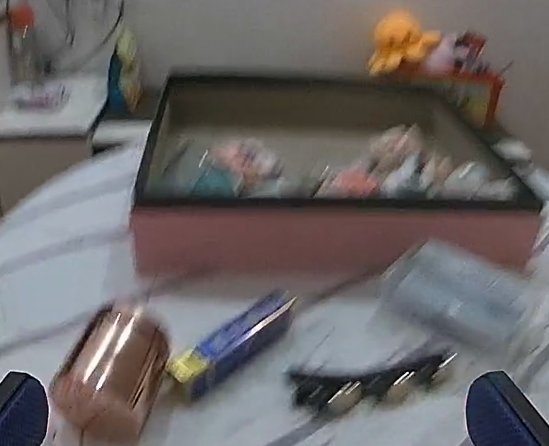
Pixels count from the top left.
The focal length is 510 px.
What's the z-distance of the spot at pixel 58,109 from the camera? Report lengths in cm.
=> It's about 119.3 centimeters away.
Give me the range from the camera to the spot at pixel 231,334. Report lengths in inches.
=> 9.8 inches from the camera.
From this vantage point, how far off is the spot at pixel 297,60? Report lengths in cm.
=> Around 143.9 centimeters.
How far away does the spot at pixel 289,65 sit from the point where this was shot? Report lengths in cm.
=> Roughly 144.7 centimeters from the viewpoint.
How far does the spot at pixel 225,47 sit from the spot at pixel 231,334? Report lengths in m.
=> They're about 1.288 meters apart.
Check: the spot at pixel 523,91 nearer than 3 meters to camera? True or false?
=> True
